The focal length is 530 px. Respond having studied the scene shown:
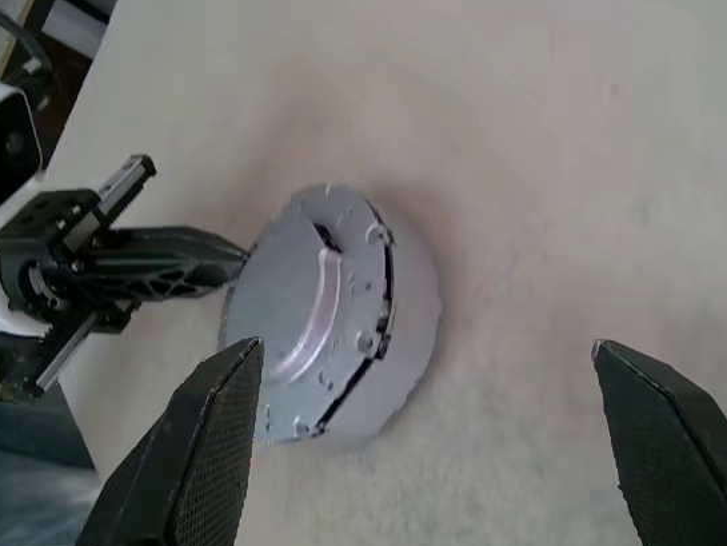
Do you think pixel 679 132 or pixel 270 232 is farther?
pixel 270 232

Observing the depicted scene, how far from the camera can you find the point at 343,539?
0.589ft

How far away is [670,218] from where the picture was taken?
0.446ft

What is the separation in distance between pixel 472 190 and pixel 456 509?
4.10 inches

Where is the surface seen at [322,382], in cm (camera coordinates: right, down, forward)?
(-1.3, 3.4, 16.3)

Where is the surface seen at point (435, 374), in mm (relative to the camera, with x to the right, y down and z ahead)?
(24, 33, 174)

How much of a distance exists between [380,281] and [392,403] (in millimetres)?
43

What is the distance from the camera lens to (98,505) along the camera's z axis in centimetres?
6.4

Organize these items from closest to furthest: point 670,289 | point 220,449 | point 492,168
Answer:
point 220,449, point 670,289, point 492,168

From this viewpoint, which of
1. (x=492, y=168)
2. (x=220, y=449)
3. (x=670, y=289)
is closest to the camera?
(x=220, y=449)

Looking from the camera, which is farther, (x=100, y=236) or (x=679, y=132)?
(x=100, y=236)

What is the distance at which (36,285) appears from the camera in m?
0.216

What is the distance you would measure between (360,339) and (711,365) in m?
0.090

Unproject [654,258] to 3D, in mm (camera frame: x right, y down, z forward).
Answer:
(76, -4, 136)

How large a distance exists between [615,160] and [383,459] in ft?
0.392

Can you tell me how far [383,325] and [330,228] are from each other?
42 mm

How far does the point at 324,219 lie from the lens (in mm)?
185

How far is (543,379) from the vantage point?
149 mm

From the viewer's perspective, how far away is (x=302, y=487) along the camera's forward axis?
19.8cm

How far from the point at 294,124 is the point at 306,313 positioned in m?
0.143

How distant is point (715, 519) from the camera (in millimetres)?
65

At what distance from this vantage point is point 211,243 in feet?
0.681

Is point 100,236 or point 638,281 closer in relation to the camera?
point 638,281
